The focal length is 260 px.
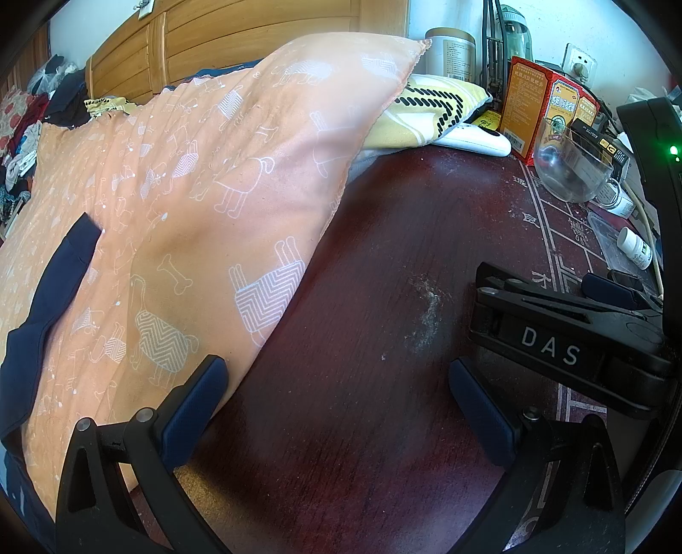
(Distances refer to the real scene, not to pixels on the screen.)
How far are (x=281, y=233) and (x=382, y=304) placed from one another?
0.065m

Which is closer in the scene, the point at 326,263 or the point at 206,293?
the point at 206,293

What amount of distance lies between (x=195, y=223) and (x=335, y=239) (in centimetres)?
8.7

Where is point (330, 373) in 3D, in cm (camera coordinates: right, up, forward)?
(-0.5, -4.2, 12.0)

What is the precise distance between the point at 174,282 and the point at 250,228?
4.8 cm

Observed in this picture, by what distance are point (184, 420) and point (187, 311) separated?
0.058 m

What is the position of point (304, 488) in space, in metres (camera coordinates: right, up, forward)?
(-0.016, -0.088, 0.087)

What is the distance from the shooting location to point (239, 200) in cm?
11.8

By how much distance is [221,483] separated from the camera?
0.086m

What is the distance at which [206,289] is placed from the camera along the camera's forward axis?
11.4cm

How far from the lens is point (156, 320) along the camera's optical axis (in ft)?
0.349

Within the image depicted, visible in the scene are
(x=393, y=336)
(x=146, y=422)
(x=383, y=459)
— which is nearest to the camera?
(x=146, y=422)

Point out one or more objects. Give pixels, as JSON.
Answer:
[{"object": "peach garment", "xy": [179, 205]}]

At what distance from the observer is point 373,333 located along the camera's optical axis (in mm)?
132

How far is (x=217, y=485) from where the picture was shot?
85mm

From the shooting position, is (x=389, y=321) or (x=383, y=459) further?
(x=389, y=321)

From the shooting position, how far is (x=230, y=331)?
0.114 meters

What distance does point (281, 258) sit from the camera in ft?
0.400
